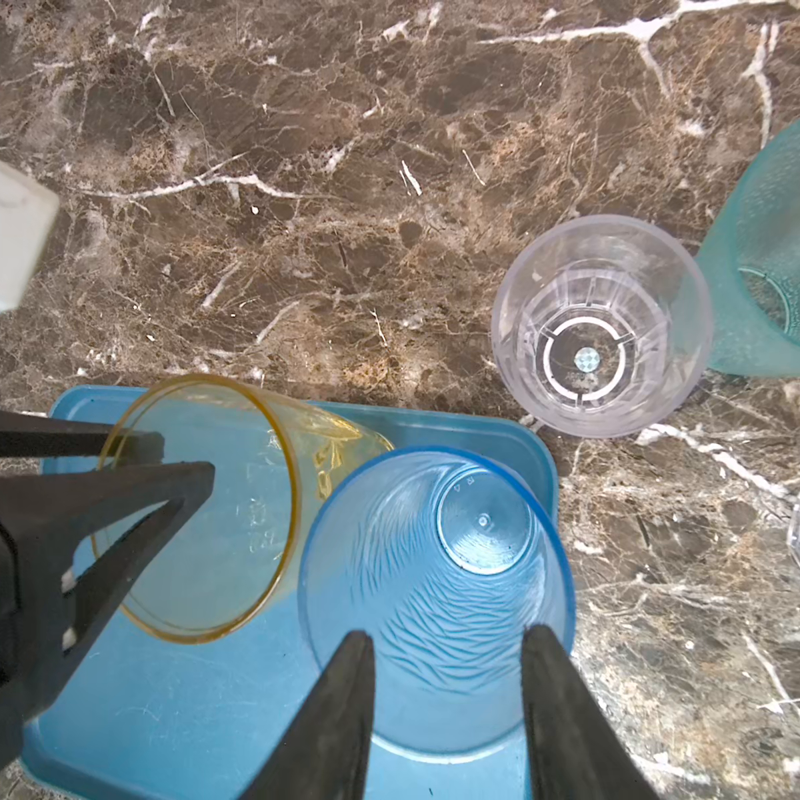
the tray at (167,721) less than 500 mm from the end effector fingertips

yes

